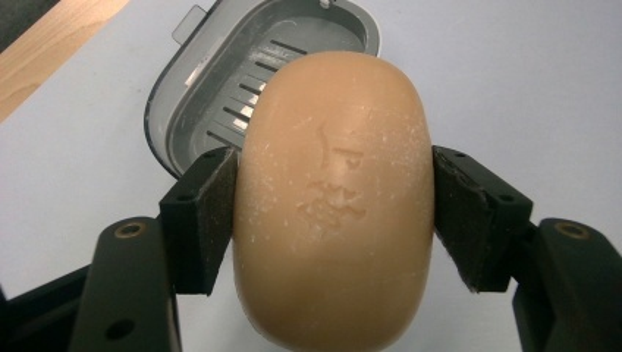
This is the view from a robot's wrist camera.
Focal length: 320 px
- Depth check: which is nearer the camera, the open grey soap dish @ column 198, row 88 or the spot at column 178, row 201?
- The spot at column 178, row 201.
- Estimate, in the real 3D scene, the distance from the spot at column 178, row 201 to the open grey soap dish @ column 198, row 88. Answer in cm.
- 11.9 centimeters.
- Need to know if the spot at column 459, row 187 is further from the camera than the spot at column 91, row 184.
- No.
